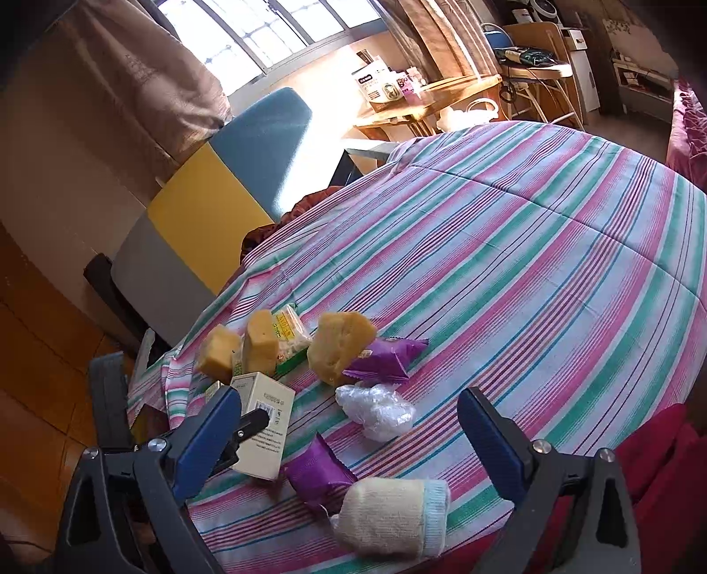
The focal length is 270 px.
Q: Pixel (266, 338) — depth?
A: 29.2 centimeters
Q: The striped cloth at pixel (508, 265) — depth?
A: 23.8 centimeters
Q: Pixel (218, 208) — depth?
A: 88.0 centimeters
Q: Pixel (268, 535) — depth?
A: 18.5 centimeters
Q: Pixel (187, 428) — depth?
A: 7.5 centimeters
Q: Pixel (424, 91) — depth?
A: 86.8 centimeters
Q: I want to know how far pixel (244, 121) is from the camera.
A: 78.0 centimeters
